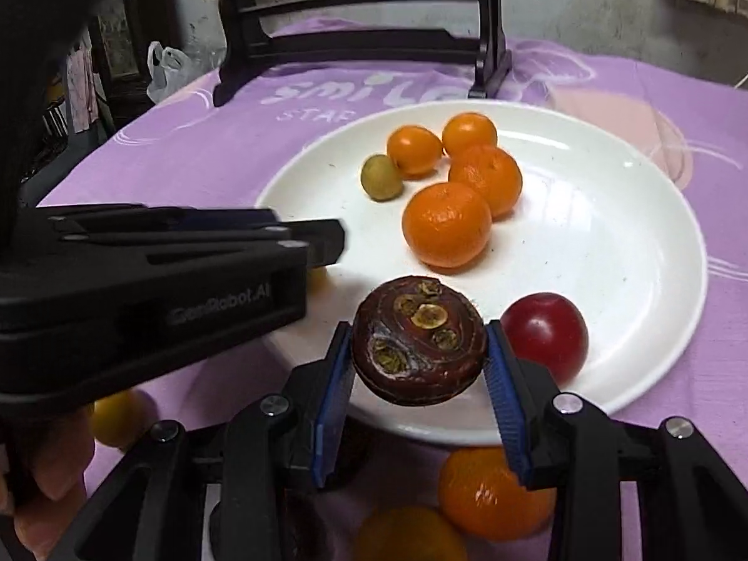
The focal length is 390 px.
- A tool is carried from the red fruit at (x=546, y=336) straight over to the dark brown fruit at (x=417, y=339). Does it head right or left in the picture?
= left
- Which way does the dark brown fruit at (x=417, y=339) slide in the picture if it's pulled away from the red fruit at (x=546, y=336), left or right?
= left
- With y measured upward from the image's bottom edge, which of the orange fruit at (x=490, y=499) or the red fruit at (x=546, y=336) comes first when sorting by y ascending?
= the orange fruit
